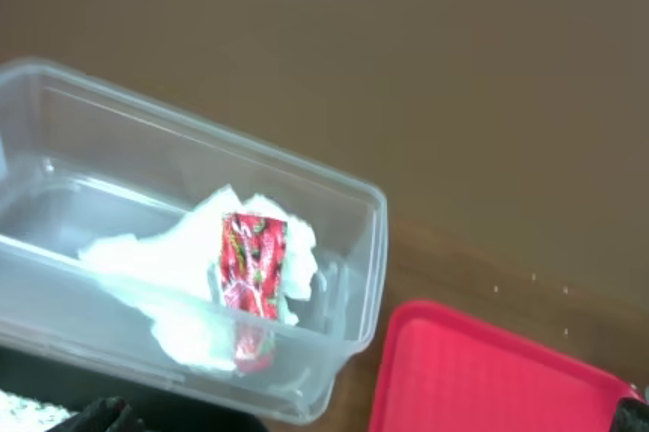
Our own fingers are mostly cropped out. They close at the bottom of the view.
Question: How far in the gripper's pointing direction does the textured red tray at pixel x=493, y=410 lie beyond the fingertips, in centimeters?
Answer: 26.4

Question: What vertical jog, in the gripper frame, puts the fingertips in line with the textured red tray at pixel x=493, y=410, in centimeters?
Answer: down by 25.2

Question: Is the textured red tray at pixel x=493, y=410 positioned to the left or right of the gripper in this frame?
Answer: right

